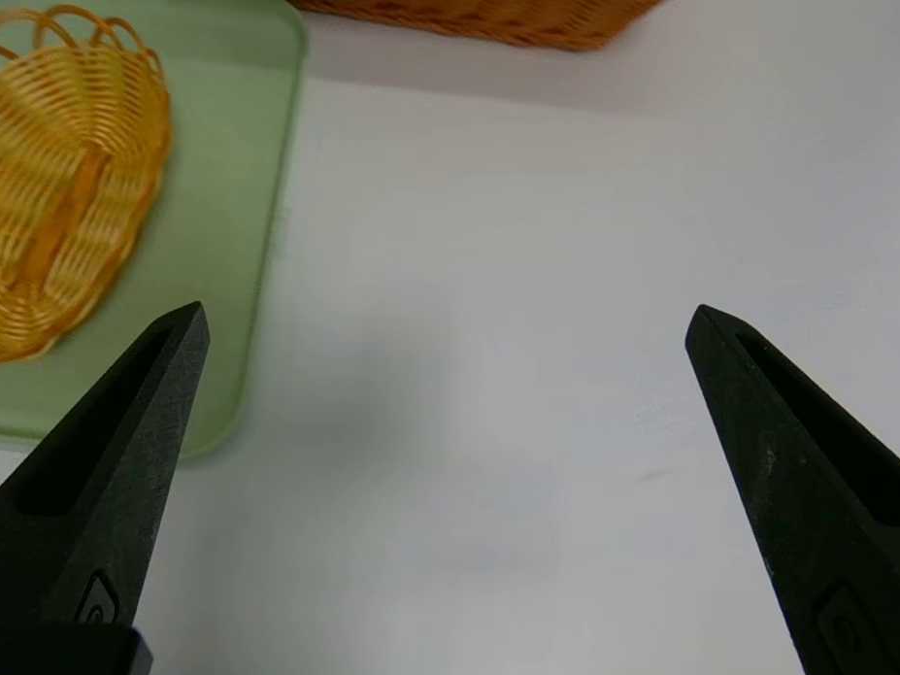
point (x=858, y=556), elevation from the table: 233 millimetres
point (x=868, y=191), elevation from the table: 0 millimetres
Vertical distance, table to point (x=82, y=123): 18 millimetres
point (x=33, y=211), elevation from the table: 18 millimetres
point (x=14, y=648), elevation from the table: 244 millimetres
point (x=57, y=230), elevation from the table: 18 millimetres
